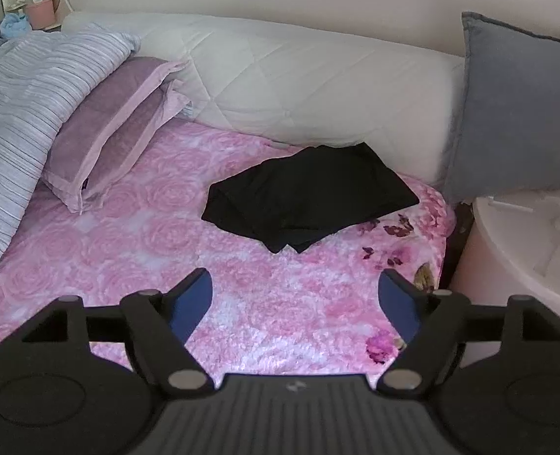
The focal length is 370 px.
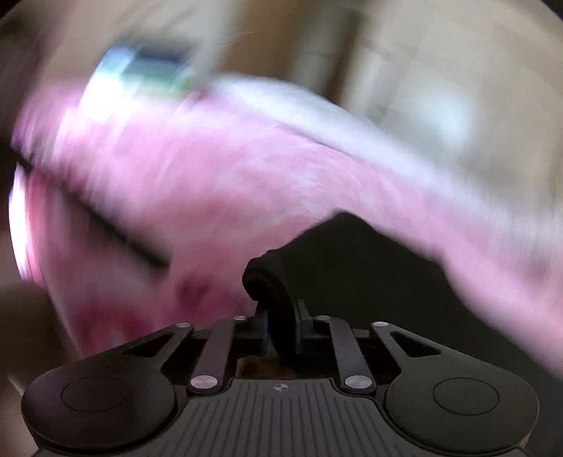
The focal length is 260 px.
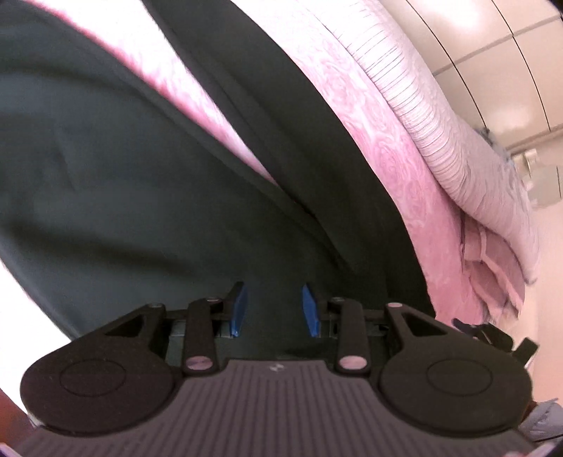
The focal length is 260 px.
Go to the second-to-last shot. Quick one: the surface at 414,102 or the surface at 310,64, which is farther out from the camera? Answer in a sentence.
In terms of distance to the camera, between the surface at 310,64 and the surface at 414,102 the larger belongs to the surface at 310,64.
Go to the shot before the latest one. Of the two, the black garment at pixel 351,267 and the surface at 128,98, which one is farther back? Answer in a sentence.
Checking the black garment at pixel 351,267 against the surface at 128,98, the farther from the camera turns out to be the surface at 128,98.
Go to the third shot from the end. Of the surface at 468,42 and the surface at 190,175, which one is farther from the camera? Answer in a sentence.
Seen from the camera, of the surface at 190,175 and the surface at 468,42 the further one is the surface at 190,175.
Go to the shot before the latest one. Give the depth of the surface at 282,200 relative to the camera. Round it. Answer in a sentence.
The picture puts the surface at 282,200 at a depth of 35 centimeters.
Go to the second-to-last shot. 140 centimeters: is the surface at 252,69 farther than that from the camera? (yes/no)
Yes.
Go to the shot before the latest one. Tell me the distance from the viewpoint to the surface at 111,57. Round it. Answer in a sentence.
The z-distance from the camera to the surface at 111,57 is 51 centimeters.
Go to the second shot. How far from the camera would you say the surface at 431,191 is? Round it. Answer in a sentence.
The estimated depth of the surface at 431,191 from the camera is 66 centimeters.
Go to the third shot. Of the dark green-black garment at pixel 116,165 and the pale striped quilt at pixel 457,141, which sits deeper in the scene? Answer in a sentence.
As for the dark green-black garment at pixel 116,165 and the pale striped quilt at pixel 457,141, the farther away is the pale striped quilt.
